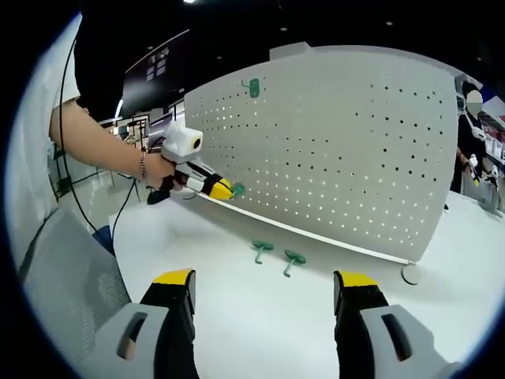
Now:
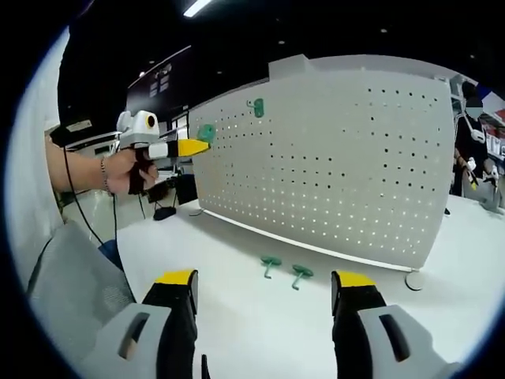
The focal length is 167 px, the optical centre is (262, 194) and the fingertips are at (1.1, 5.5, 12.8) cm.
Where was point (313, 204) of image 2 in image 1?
[308, 188]
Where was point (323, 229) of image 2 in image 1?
[318, 214]
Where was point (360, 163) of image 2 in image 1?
[358, 147]
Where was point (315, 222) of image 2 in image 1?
[309, 206]
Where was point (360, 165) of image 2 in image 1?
[359, 149]
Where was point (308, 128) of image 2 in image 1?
[305, 108]
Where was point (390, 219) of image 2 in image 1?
[388, 207]
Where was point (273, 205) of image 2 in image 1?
[266, 188]
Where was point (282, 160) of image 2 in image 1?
[276, 141]
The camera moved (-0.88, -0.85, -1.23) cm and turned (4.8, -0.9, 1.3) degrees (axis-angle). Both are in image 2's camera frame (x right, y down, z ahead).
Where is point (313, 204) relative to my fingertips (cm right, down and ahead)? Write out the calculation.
Same point in image 1: (308, 188)
Lens distortion: small
Without the rotation = (308, 188) rotated by (-4.8, 0.9, -1.3) degrees = (311, 201)
Disparity in y = 201 − 204 = -3 px, too small to triangulate
Estimated depth ≈ 33.0 cm
Right of the camera ≈ 10.5 cm
Down from the camera ≈ 2.2 cm
Offset = (right, down, depth) − fingertips = (10.5, 2.2, 33.0) − (1.1, 5.5, 12.8) = (9.4, -3.3, 20.2) cm
If I closed now, would that point be between the fingertips? no
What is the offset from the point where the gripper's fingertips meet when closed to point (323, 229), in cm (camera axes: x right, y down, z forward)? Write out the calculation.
Same point in image 1: (318, 214)
Lens distortion: small
Without the rotation = (318, 214) rotated by (-4.8, 0.9, -1.3) degrees = (322, 227)
Disparity in y = 227 − 229 = -2 px, too small to triangulate
Estimated depth ≈ 33.0 cm
Right of the camera ≈ 13.0 cm
Down from the camera ≈ 7.4 cm
Offset = (right, down, depth) − fingertips = (13.0, 7.4, 33.0) − (1.1, 5.5, 12.8) = (11.9, 1.9, 20.2) cm
If I closed now, would that point be between the fingertips? no
